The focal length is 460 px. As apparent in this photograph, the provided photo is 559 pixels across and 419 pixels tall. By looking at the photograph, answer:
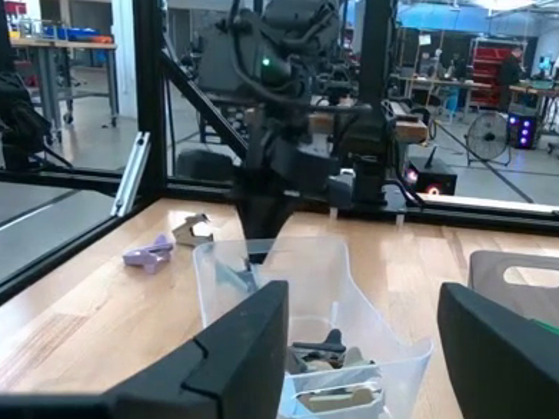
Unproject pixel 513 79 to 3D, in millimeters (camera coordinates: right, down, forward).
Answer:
(2297, -1277, 4375)

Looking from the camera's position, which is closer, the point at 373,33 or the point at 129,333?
the point at 129,333

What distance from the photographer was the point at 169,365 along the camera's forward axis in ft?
0.222

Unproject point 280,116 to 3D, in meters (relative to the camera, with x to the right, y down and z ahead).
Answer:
(0.003, -0.089, 0.450)

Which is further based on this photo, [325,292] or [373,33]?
[373,33]

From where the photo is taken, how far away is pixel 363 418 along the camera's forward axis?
0.278 metres

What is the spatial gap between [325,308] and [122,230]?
13.61 inches

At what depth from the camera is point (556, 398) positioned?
0.057 m

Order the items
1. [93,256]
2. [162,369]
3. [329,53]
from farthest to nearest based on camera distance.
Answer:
[93,256] > [329,53] > [162,369]

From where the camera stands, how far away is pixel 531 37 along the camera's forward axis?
4451mm

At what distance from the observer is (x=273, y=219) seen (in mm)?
486

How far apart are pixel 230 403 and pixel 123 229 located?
0.640 metres

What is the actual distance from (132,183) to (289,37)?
41.4 centimetres

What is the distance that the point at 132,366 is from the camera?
380 mm

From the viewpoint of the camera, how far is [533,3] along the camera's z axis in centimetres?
437.3

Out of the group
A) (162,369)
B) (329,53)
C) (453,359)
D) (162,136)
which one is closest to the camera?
(162,369)

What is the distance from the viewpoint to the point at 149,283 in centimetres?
51.7

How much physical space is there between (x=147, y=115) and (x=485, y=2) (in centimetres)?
466.9

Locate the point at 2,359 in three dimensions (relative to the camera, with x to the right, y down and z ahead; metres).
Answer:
(-0.220, 0.120, 0.386)

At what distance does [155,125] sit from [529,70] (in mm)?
4828

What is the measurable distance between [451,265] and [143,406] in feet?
1.960

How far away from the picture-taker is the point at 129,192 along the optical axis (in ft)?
2.425
